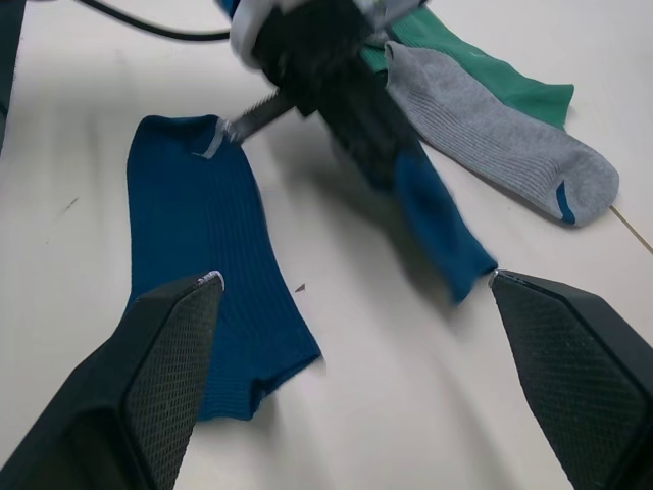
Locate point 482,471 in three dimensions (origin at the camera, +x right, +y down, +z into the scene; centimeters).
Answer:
(7.2, 10.5, 18.0)

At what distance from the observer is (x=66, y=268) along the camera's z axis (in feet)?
0.735

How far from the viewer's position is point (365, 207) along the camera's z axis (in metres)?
0.263

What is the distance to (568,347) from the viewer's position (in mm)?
72

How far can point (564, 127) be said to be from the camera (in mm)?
334

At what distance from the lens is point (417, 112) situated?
319 millimetres

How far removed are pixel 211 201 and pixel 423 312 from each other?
0.146 meters

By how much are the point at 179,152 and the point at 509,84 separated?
287 millimetres

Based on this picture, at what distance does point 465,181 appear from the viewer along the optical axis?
28.7 centimetres

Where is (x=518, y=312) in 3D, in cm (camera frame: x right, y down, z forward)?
(4.5, 1.6, 9.1)

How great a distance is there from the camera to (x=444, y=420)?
192 millimetres

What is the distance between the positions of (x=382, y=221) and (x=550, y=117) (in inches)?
7.55

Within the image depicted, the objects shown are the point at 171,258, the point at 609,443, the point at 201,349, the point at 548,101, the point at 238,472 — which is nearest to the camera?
the point at 609,443

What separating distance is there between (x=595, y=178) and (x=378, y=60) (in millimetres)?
201

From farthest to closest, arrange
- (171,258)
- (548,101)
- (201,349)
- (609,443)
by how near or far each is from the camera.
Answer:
1. (548,101)
2. (171,258)
3. (201,349)
4. (609,443)

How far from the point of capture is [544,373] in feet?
0.262

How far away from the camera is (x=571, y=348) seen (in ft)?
0.232

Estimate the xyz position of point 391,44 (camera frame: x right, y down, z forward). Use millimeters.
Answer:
(55, -166, 328)

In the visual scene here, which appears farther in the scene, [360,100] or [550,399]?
[360,100]

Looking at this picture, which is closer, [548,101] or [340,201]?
[340,201]

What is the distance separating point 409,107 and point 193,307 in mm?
284

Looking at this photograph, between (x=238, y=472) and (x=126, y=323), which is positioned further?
(x=238, y=472)
